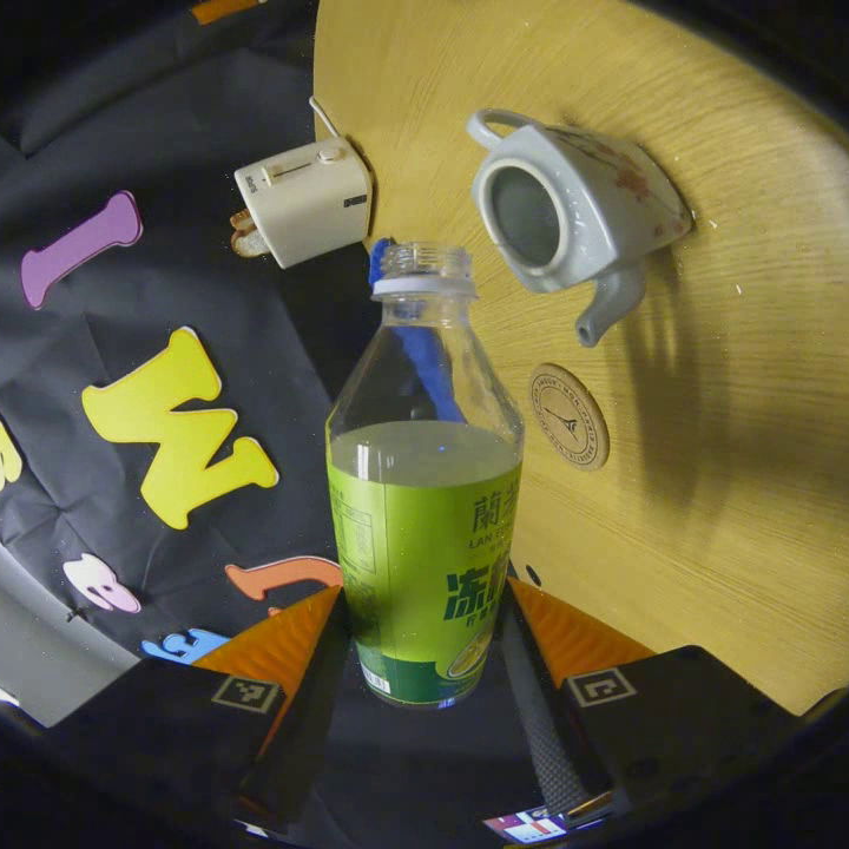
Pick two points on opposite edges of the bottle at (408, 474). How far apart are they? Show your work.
Actual size ≈ 5.1 cm
Edge pixels: (328, 470), (519, 480)
Apparent size = √((519 - 328)² + (480 - 470)²) = 191 px
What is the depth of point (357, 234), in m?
0.451
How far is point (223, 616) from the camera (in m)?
0.688
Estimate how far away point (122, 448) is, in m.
0.563
